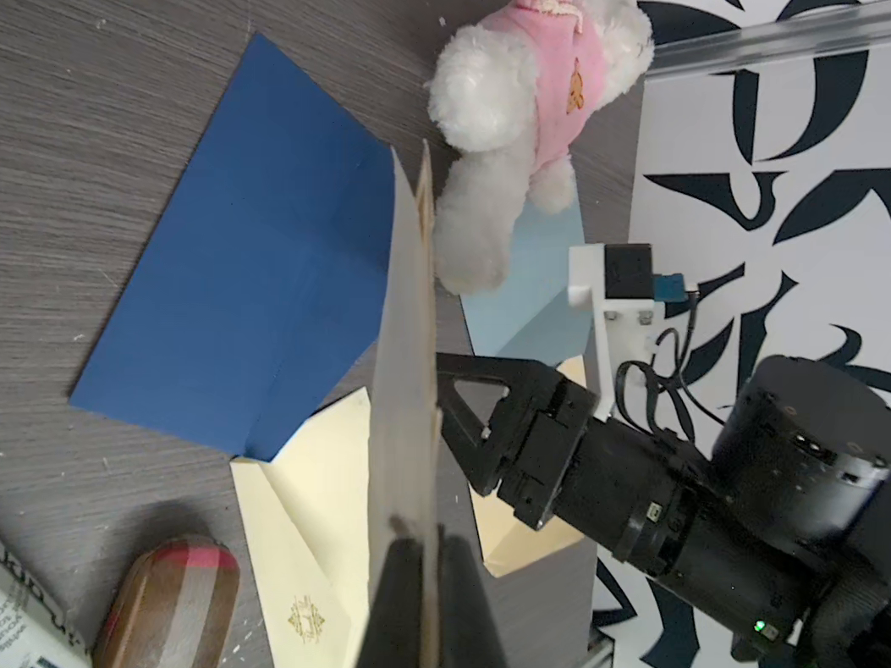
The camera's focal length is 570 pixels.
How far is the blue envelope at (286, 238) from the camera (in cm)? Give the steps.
Physical size ≈ 21.9 cm
Opposite edges: (185, 439), (350, 115)
Apparent size = sqrt((350 - 185)^2 + (439 - 115)^2) = 364 px
Distance from the camera = focal length * physical size / apparent size = 570 * 21.9 / 364 = 34.3 cm
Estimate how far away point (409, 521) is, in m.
0.087
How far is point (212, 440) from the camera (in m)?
0.335
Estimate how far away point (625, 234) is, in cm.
73.8
